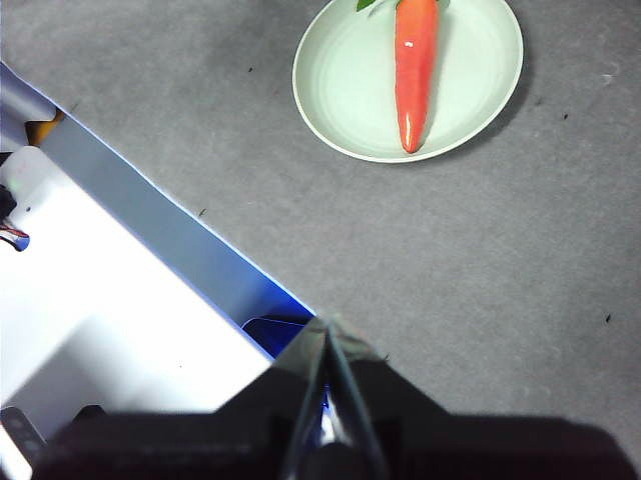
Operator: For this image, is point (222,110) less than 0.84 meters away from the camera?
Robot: yes
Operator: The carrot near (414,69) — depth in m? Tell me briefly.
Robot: Roughly 0.38 meters from the viewpoint.
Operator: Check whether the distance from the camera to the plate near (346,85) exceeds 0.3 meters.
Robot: yes
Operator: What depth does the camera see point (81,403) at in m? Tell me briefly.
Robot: Point (81,403) sits about 0.39 meters away.
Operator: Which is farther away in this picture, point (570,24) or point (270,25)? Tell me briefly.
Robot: Point (270,25) is more distant.
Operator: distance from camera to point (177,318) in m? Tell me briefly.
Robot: Its depth is about 0.39 meters.
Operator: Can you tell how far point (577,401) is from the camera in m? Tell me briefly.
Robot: 0.31 meters.
